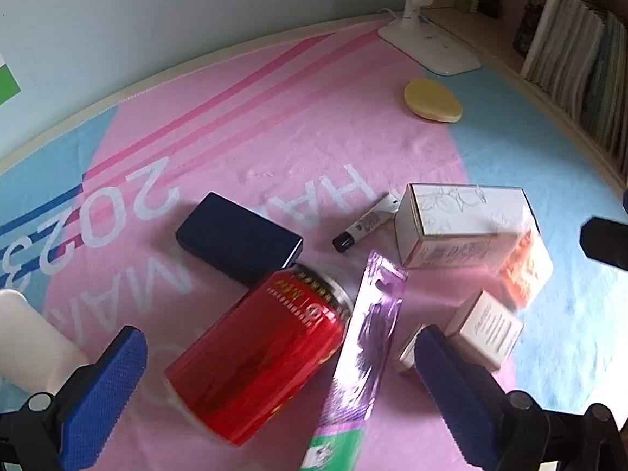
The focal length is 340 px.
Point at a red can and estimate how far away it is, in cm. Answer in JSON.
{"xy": [266, 348], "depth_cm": 16.8}
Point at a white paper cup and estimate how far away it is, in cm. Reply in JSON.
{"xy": [13, 340], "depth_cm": 17.6}
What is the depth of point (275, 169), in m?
0.306
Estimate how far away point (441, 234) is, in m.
0.209
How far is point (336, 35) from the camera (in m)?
0.437
